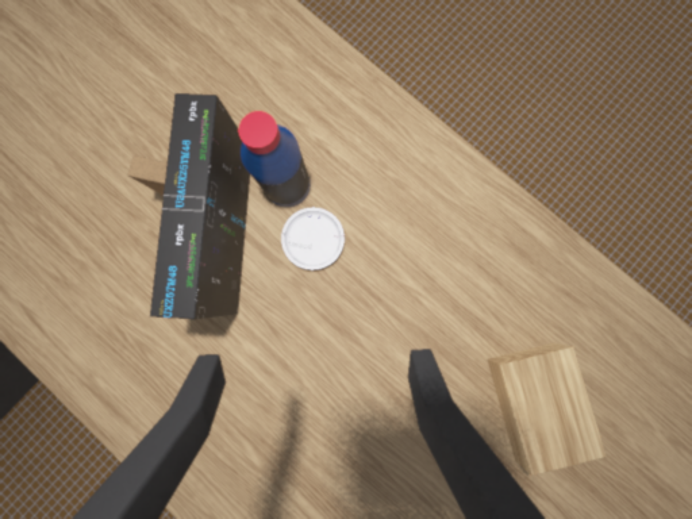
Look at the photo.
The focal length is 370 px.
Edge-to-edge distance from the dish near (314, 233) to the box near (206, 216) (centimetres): 4.4 centimetres
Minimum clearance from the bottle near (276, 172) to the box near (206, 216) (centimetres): 1.8 centimetres
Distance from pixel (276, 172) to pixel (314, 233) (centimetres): 11.2 centimetres
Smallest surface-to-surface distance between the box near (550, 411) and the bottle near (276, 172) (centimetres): 27.1 centimetres
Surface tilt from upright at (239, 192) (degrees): 0°
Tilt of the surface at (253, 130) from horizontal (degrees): 0°
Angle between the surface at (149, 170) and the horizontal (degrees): 1°
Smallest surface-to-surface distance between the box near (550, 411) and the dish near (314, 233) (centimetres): 19.9 centimetres
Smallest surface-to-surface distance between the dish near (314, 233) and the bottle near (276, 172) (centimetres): 1.0 centimetres
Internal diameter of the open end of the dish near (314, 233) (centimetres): 6.3 centimetres
